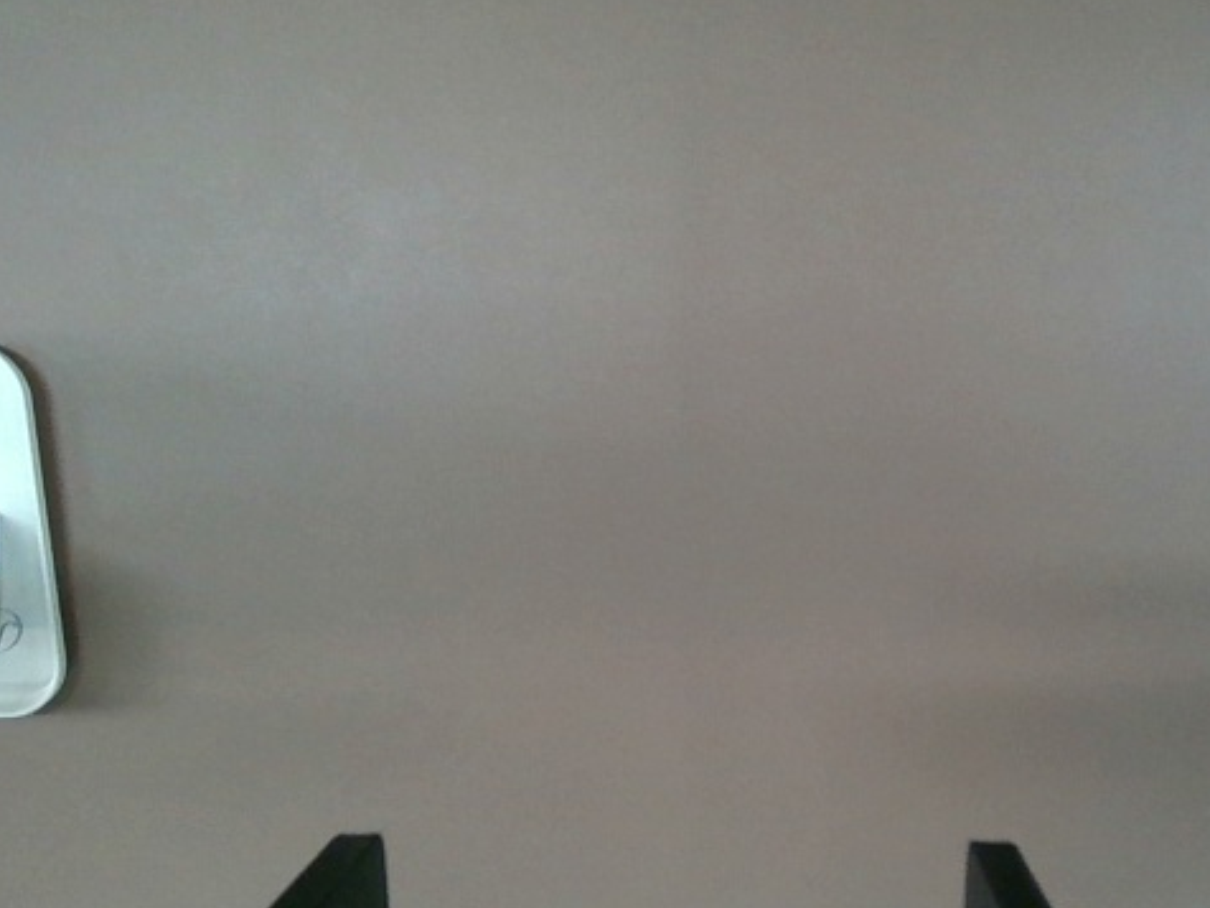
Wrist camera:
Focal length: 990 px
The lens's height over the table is 55.3 cm.
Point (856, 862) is 0.0 cm above the table.
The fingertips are 40.0 cm off the table.
